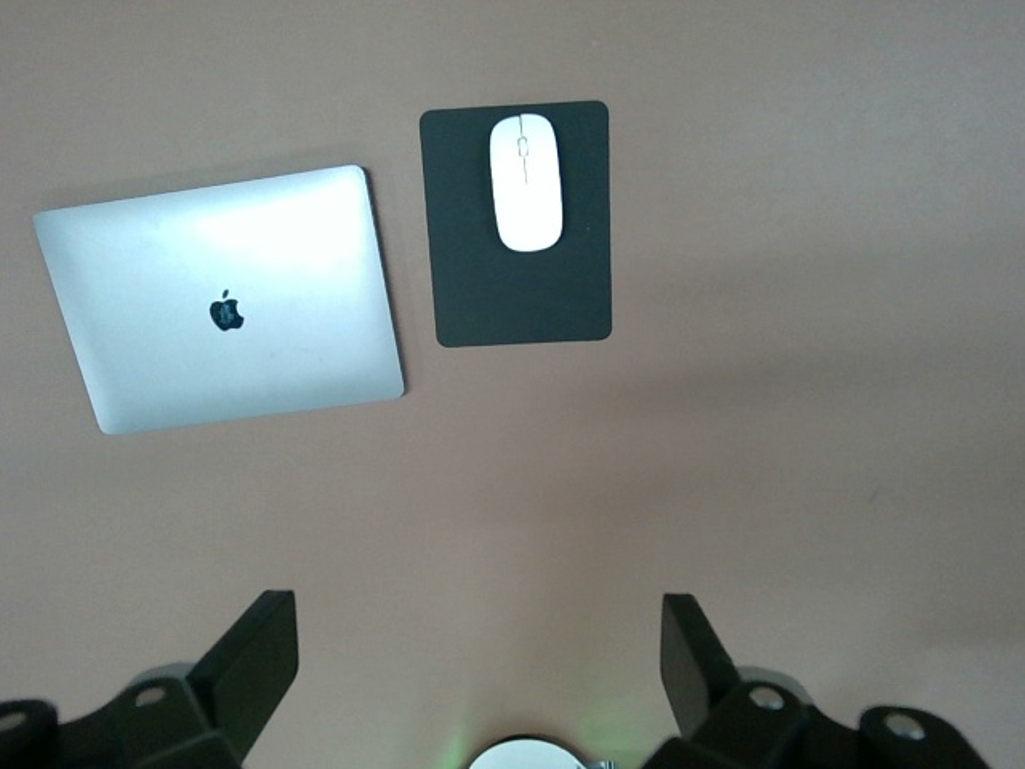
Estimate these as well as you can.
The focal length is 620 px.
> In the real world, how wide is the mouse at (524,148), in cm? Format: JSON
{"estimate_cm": 5.8}
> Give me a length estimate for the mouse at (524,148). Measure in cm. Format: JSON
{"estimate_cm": 11.2}
